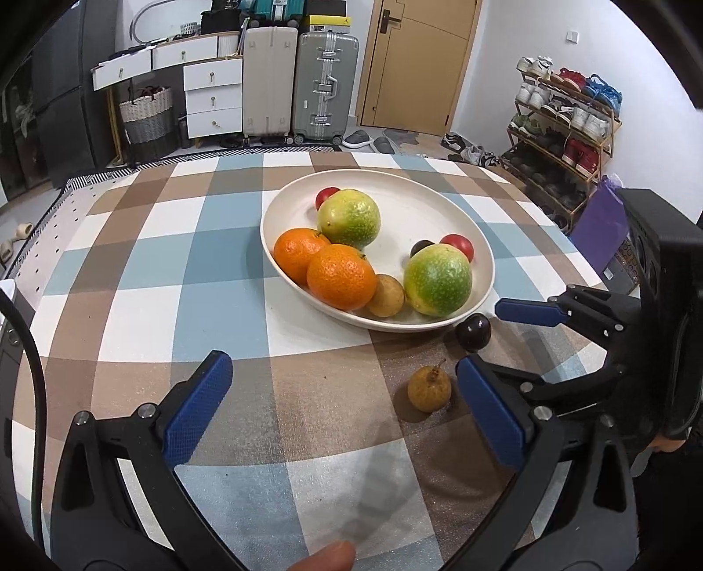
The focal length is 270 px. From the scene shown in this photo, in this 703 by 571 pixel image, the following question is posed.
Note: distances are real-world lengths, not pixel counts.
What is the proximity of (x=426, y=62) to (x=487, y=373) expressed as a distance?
2.396 m

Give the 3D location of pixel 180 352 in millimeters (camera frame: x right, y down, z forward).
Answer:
(-103, 49, 143)

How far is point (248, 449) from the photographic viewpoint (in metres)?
0.113

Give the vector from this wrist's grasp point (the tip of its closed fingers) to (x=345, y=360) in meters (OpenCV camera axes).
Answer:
(0.001, 0.017, 0.028)

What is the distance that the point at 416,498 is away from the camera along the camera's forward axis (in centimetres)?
10.3

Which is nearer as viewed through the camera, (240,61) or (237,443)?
(237,443)

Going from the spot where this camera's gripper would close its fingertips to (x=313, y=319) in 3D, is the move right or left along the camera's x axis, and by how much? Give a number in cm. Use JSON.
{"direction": "left", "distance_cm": 2.0}

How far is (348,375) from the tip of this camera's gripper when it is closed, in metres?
0.033

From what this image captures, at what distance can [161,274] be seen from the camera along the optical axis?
0.181 meters

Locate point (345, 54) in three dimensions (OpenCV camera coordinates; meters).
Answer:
(0.008, -1.224, 1.131)

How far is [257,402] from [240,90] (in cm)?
161.1

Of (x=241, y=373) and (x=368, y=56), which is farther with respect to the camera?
(x=368, y=56)

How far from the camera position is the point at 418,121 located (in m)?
2.021

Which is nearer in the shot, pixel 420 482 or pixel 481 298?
pixel 420 482

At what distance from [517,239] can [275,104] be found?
4.961 feet

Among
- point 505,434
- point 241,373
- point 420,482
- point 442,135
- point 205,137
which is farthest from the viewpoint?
point 442,135

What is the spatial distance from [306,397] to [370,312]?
0.069 m

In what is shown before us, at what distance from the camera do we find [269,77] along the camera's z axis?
116.5 centimetres

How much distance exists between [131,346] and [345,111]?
64.83 inches

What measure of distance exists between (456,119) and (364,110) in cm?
88.1

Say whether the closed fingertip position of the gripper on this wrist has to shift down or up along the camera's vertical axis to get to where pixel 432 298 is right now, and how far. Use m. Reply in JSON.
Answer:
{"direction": "up", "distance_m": 0.021}

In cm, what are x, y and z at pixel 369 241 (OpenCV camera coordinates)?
(1.9, -2.4, 20.0)

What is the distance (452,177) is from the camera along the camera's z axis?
380mm

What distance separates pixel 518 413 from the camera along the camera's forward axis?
0.061 meters

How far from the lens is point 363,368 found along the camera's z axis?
0.516 ft

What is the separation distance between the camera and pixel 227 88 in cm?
114.4

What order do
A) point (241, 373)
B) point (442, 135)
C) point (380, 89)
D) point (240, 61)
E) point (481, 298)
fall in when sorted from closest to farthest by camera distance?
point (241, 373) → point (481, 298) → point (240, 61) → point (380, 89) → point (442, 135)
